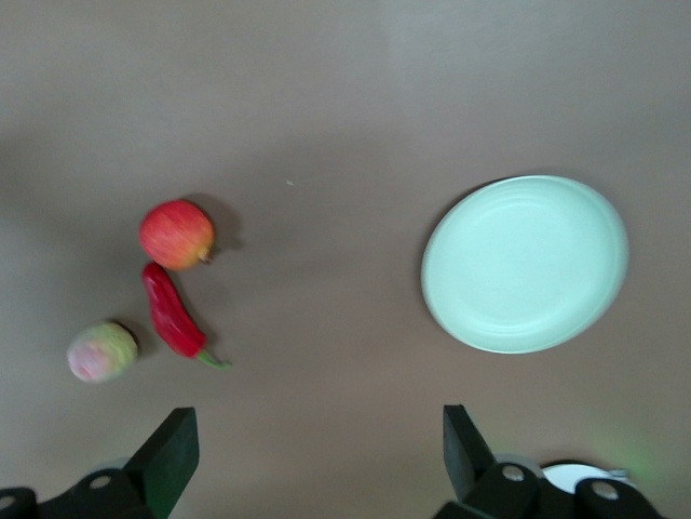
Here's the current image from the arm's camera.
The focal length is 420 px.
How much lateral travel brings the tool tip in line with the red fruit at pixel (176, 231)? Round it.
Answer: 18 centimetres left
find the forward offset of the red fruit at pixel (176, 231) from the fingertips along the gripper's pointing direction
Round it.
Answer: 31 centimetres
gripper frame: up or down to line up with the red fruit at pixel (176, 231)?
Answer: up
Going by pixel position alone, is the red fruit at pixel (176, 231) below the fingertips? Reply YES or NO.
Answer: NO
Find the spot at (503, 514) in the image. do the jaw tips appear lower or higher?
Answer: higher
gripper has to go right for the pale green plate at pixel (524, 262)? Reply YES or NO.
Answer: YES
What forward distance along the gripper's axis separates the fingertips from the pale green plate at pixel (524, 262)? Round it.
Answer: 34 centimetres
